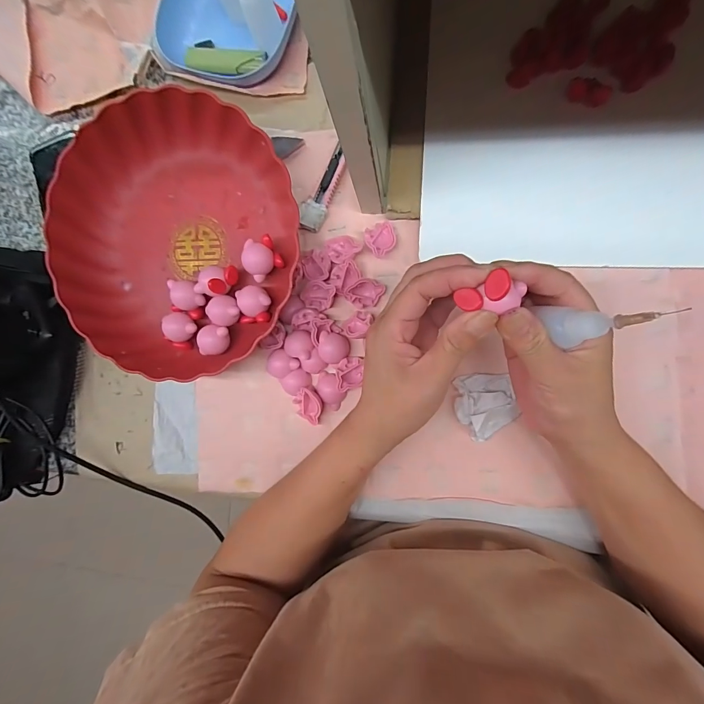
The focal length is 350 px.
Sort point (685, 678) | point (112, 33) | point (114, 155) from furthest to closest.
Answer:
point (112, 33) → point (114, 155) → point (685, 678)

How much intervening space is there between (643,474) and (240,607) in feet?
0.94

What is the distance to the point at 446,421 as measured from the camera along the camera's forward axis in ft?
1.02

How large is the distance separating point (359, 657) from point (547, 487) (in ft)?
0.66

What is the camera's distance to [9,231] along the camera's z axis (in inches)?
16.07

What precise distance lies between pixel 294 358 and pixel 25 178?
403mm

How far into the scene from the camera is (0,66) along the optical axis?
0.42 metres

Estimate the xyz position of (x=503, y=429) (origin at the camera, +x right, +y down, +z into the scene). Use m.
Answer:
(0.132, 0.068, 0.305)

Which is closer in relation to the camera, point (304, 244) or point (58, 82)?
point (304, 244)

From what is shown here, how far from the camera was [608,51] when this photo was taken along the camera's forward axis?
288 mm

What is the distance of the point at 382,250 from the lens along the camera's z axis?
31.3 cm

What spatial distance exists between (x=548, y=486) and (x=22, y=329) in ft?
1.73

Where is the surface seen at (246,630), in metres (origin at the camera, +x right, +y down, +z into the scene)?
(-0.067, 0.178, 0.222)

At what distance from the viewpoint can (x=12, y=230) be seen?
0.41 meters

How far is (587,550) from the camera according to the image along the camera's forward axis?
28.8cm

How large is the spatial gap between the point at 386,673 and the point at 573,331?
0.680ft

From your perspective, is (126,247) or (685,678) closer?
(685,678)

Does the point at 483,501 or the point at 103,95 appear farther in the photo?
the point at 103,95

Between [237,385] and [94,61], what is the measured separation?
399mm

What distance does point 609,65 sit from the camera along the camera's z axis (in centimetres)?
28.9

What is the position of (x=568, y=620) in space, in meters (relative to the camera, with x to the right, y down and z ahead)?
(0.126, 0.157, 0.203)

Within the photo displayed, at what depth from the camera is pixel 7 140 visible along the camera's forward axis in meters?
0.42

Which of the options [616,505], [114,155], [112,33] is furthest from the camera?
[112,33]
